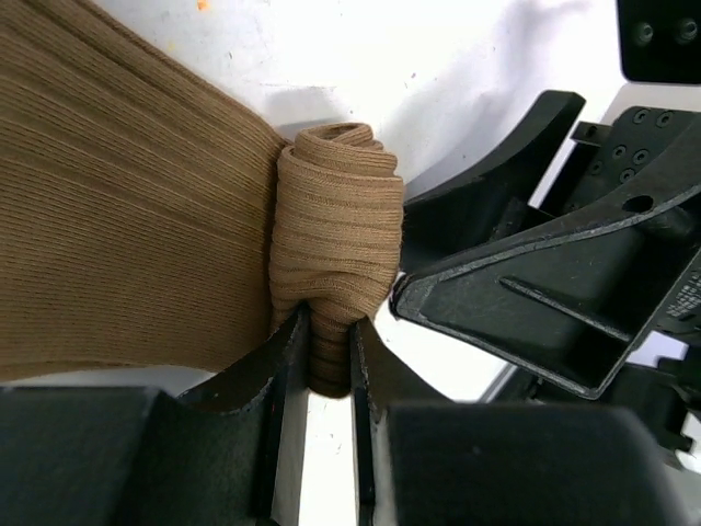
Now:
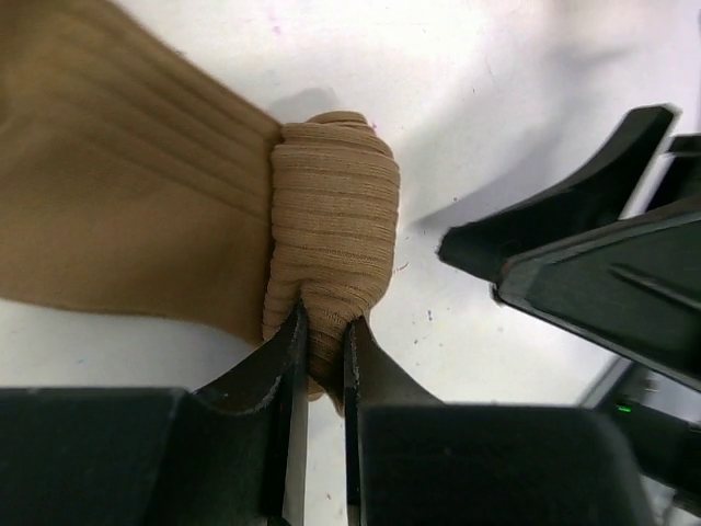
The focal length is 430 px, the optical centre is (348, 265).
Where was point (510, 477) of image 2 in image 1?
on the gripper
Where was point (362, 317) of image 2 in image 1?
on the gripper
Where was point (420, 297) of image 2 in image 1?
hidden
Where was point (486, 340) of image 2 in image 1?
hidden
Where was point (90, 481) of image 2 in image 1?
on the gripper
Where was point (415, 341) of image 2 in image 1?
hidden
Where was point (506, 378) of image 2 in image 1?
hidden
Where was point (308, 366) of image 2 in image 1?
on the gripper
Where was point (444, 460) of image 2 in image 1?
on the gripper
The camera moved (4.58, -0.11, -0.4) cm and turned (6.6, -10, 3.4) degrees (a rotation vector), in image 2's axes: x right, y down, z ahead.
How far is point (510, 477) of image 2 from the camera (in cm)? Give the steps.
Same point in image 1: it moves with the camera, so can't triangulate
Depth: about 3.0 cm
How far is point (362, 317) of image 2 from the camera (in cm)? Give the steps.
Same point in image 1: it moves with the camera, so can't triangulate
Depth: about 13.4 cm
